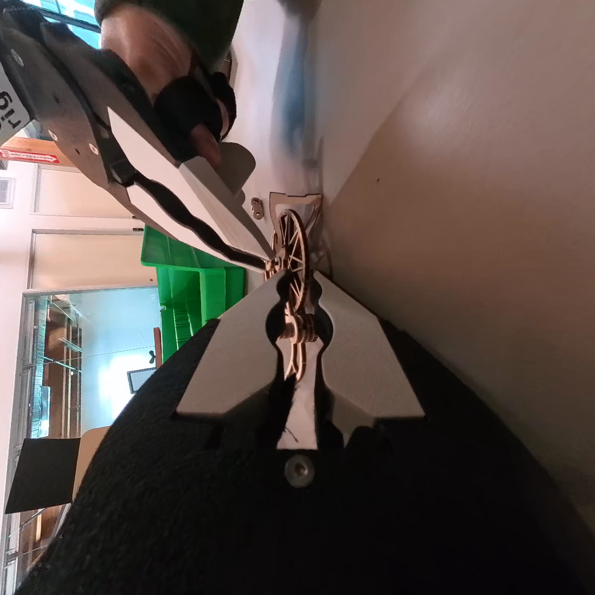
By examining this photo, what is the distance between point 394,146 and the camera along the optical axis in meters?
0.095

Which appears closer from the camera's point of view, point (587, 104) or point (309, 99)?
point (587, 104)

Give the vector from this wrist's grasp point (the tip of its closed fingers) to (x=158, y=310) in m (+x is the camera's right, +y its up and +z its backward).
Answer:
(-2.132, -0.217, -3.668)

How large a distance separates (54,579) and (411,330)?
105 mm

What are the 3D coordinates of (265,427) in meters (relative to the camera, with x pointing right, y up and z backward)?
(-0.023, -0.092, -0.177)

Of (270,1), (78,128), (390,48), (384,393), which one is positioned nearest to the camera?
(384,393)

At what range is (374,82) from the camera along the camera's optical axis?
101 millimetres

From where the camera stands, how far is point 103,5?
0.455ft

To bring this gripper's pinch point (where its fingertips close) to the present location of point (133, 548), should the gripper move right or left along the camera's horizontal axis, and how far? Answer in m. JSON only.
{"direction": "left", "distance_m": 0.027}

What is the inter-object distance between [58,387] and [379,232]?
4483mm

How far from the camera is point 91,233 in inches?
150.37

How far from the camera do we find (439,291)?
0.085m

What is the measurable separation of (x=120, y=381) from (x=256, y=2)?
4.070 metres

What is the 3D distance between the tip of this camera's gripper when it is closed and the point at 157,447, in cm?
11.2

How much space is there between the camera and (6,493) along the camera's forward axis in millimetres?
2528

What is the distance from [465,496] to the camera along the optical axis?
0.047 metres

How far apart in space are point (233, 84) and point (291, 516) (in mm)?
356

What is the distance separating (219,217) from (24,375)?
4.377 m

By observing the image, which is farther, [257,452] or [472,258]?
[472,258]

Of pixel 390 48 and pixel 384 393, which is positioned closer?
pixel 384 393

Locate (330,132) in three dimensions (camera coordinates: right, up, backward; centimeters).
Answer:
(1.7, 8.5, -12.9)

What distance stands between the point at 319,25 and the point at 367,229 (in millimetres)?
113

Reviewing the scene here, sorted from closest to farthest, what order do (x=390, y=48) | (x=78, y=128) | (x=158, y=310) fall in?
(x=390, y=48) < (x=78, y=128) < (x=158, y=310)

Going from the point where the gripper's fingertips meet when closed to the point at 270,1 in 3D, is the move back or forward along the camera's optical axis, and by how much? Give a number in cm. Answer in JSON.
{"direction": "forward", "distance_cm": 2.4}

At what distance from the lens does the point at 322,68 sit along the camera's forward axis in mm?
130

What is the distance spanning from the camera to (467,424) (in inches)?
2.43

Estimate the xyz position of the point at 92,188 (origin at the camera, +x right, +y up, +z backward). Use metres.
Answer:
(-3.343, 1.774, -4.078)
